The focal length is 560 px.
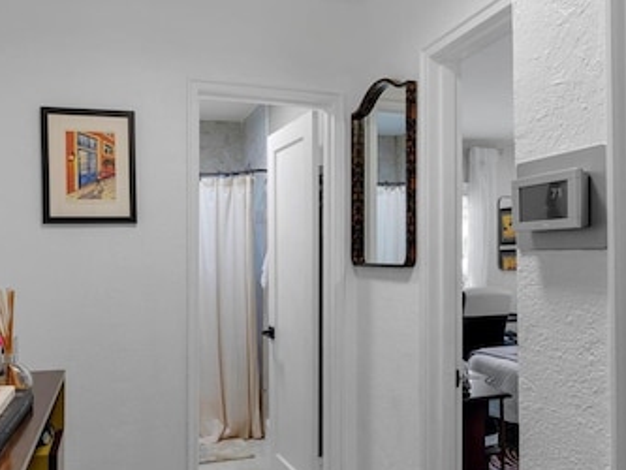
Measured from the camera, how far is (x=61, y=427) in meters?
1.55

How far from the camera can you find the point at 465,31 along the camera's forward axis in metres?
1.92

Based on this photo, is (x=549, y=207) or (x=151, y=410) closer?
(x=549, y=207)

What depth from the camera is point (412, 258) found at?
216 cm

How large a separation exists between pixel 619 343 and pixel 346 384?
6.22 feet

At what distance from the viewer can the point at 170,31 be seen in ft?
8.10

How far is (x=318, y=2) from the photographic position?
272 centimetres

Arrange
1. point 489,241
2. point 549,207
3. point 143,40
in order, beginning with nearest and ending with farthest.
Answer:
point 549,207 → point 143,40 → point 489,241

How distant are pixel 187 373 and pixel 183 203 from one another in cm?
75

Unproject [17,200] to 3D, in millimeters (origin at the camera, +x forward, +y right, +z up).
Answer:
(2243, -1207, 140)

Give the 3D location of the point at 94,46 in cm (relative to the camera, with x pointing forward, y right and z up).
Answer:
(236, -93, 80)

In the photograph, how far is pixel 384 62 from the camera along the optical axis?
2467 mm

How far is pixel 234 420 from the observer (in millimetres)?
4192

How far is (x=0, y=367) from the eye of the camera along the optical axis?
50.9 inches

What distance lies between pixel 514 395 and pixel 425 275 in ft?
5.74

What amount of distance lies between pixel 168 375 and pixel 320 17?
1.81 metres

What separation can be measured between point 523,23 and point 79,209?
185cm

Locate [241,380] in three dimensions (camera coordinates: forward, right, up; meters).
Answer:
(4.26, -0.55, -1.12)

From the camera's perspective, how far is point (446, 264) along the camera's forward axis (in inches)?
82.0

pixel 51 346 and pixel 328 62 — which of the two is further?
pixel 328 62

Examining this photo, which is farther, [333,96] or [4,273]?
[333,96]

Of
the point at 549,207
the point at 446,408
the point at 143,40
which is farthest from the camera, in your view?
the point at 143,40

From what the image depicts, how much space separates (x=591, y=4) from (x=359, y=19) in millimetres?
1893
